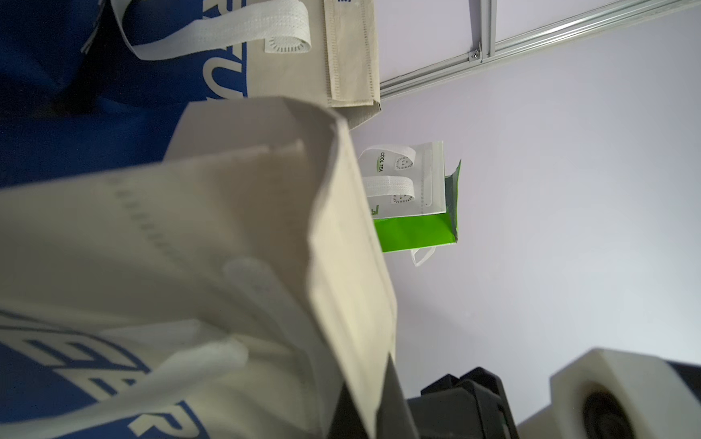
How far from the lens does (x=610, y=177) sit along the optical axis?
1.848 ft

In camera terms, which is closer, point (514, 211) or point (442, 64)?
point (514, 211)

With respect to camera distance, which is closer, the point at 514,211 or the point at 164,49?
the point at 164,49

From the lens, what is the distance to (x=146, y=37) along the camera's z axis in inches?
7.47

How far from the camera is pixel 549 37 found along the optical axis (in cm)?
61.1

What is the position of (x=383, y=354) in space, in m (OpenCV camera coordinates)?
(0.010, 0.037, 0.079)

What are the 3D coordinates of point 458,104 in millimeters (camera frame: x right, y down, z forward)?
(290, -289, 708)

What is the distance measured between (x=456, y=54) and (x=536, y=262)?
52.8 cm

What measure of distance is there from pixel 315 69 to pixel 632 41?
0.801m

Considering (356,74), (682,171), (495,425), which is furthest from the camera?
(682,171)

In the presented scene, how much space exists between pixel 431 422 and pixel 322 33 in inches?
8.28

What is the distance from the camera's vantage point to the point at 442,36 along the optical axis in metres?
0.637

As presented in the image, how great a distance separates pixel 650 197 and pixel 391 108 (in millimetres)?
622

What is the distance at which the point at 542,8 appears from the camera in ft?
1.855

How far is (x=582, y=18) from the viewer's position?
22.78 inches

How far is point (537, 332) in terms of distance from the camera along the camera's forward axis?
597 millimetres

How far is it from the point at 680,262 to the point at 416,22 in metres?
0.716

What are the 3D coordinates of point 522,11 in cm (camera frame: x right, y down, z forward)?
(38.1, -42.9, 57.1)

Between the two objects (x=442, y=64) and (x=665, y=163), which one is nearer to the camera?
(x=665, y=163)

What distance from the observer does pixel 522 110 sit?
0.644 metres

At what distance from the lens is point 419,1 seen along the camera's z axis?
1.812 feet

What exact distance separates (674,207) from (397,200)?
2.036 ft

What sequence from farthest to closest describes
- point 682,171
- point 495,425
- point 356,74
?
point 682,171, point 356,74, point 495,425
